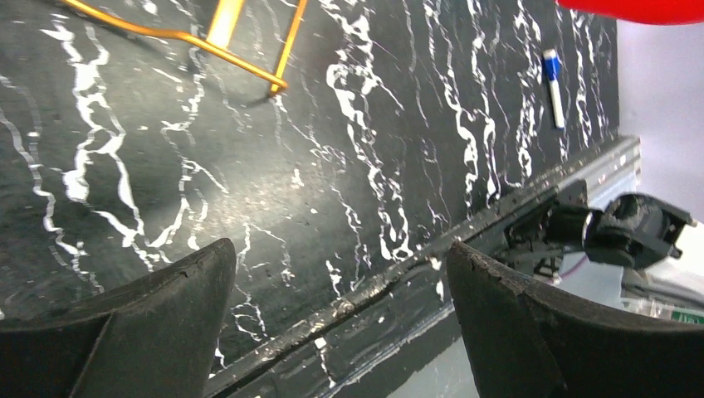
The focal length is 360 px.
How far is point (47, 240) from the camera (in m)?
0.232
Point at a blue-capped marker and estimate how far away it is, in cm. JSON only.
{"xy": [550, 58], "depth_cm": 47.2}
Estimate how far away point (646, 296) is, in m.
0.707
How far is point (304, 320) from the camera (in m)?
0.345
